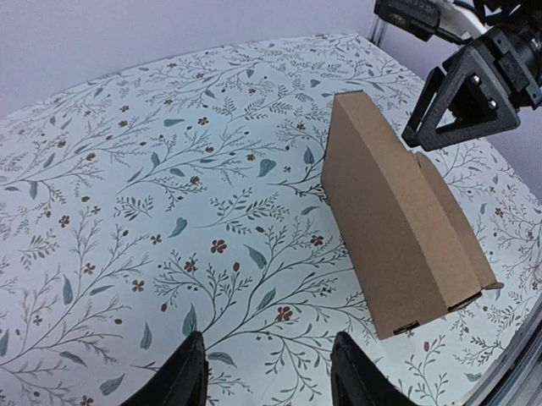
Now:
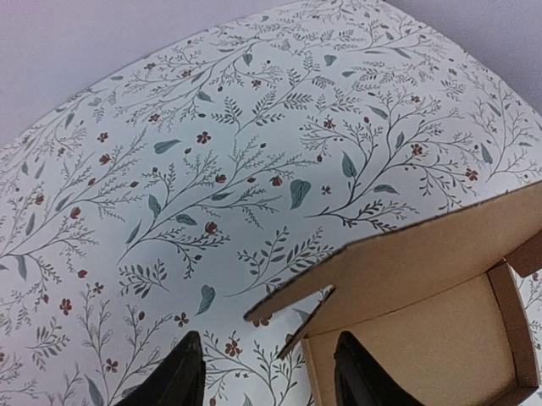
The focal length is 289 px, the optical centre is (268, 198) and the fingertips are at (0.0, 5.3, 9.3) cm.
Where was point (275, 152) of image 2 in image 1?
[254, 138]
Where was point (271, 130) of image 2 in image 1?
[255, 124]
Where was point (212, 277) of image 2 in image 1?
[187, 212]
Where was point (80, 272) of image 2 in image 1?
[84, 198]
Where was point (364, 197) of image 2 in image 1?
[316, 179]
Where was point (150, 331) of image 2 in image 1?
[129, 244]
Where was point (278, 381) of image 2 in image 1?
[220, 298]
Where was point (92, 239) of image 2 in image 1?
[100, 176]
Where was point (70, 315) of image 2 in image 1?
[66, 228]
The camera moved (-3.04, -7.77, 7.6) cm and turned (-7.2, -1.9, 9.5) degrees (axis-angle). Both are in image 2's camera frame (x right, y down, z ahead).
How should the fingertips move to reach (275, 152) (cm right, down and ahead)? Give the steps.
In image 1: (254, 138)
Lens distortion: small
Corrected for the turn = (254, 138) rotated by (7.2, 1.9, -9.5) degrees = (250, 102)
Parallax in y = 102 - 152 = -50 px
Pixels from centre = 102 - 198 = -96 px
Depth = (focal length * move down - pixels from centre * move ahead) / parallax = (289 * (-7.77) - (-96) * 7.6) / (-50) = (-2245.53 - (-729.6)) / (-50) = -1515.93 / (-50) = 30.3 cm
Right of the camera = (x - centre x) * depth / focal length = (275 - 268) * 30.3 / 289 = 0.7 cm
Down from the camera = (y - centre y) * depth / focal length = (152 - 198) * 30.3 / 289 = -4.8 cm
From the fingertips = (right, down, depth) - fingertips = (0.7, -4.8, 30.3) - (0.0, 5.3, 9.3) = (0.7, -10.1, 21.0) cm
Between the fingers? no
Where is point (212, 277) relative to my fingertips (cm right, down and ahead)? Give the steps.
In image 1: (187, 212)
Lens distortion: small
Corrected for the turn = (187, 212) rotated by (7.2, 1.9, -9.5) degrees = (198, 188)
Parallax in y = 188 - 277 = -89 px
Pixels from centre = 188 - 198 = -10 px
Depth = (focal length * move down - pixels from centre * move ahead) / parallax = (289 * (-7.77) - (-10) * 7.6) / (-89) = (-2245.53 - (-76)) / (-89) = -2169.53 / (-89) = 24.4 cm
Right of the camera ≈ -4.9 cm
Down from the camera ≈ 6.9 cm
From the fingertips = (right, down, depth) - fingertips = (-4.9, 6.9, 24.4) - (0.0, 5.3, 9.3) = (-4.9, 1.6, 15.1) cm
Between the fingers? no
